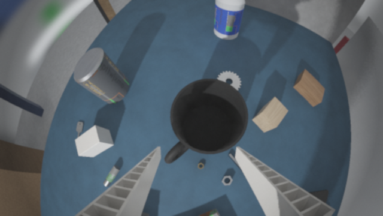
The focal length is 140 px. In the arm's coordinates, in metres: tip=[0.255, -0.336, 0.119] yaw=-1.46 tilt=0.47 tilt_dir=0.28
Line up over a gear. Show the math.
Gear: pixel (231, 78)
Spot straight below the gripper: (200, 153)
Error right in the image ≈ 0.063 m
Error up in the image ≈ 0.139 m
Image right, in the arm's axes = (cos(yaw), sin(yaw)) = (cos(-1.46), sin(-1.46)) = (0.111, -0.994)
Image up, in the arm's axes = (-sin(yaw), cos(yaw)) = (0.994, 0.111)
Move = error right × image right + error up × image up = 0.063 × (0.111, -0.994) + 0.139 × (0.994, 0.111) = (0.145, -0.047) m
Goal = tip + move = (0.255, -0.336) + (0.145, -0.047) = (0.400, -0.383) m
Distance to move = √(0.145² + (-0.047)²) = 0.152 m
Already lined up (within 0.02 m)? 0.152 ≥ 0.02, so no
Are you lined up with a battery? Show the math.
Battery: pixel (111, 175)
Spot straight below the gripper: (200, 153)
Error right in the image ≈ -0.166 m
Error up in the image ≈ -0.056 m
Image right, in the arm's axes = (cos(yaw), sin(yaw)) = (cos(-1.46), sin(-1.46)) = (0.111, -0.994)
Image up, in the arm's axes = (-sin(yaw), cos(yaw)) = (0.994, 0.111)
Move = error right × image right + error up × image up = -0.166 × (0.111, -0.994) + (-0.056) × (0.994, 0.111) = (-0.074, 0.159) m
Goal = tip + move = (0.255, -0.336) + (-0.074, 0.159) = (0.181, -0.177) m
Distance to move = √((-0.074)² + 0.159²) = 0.175 m
Lined up (within 0.02 m)? 0.175 ≥ 0.02, so no
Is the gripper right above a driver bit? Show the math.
Driver bit: pixel (234, 160)
Spot straight below the gripper: (200, 153)
Error right in the image ≈ 0.058 m
Error up in the image ≈ -0.014 m
Image right, in the arm's axes = (cos(yaw), sin(yaw)) = (cos(-1.46), sin(-1.46)) = (0.111, -0.994)
Image up, in the arm's axes = (-sin(yaw), cos(yaw)) = (0.994, 0.111)
Move = error right × image right + error up × image up = 0.058 × (0.111, -0.994) + (-0.014) × (0.994, 0.111) = (-0.007, -0.059) m
Goal = tip + move = (0.255, -0.336) + (-0.007, -0.059) = (0.248, -0.395) m
Distance to move = √((-0.007)² + (-0.059)²) = 0.059 m
Lined up (within 0.02 m)? 0.059 ≥ 0.02, so no
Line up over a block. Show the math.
Block: pixel (270, 115)
Spot straight below the gripper: (200, 153)
Error right in the image ≈ 0.112 m
Error up in the image ≈ 0.051 m
Image right, in the arm's axes = (cos(yaw), sin(yaw)) = (cos(-1.46), sin(-1.46)) = (0.111, -0.994)
Image up, in the arm's axes = (-sin(yaw), cos(yaw)) = (0.994, 0.111)
Move = error right × image right + error up × image up = 0.112 × (0.111, -0.994) + 0.051 × (0.994, 0.111) = (0.063, -0.106) m
Goal = tip + move = (0.255, -0.336) + (0.063, -0.106) = (0.318, -0.442) m
Distance to move = √(0.063² + (-0.106)²) = 0.123 m
Already lined up (within 0.02 m)? 0.123 ≥ 0.02, so no
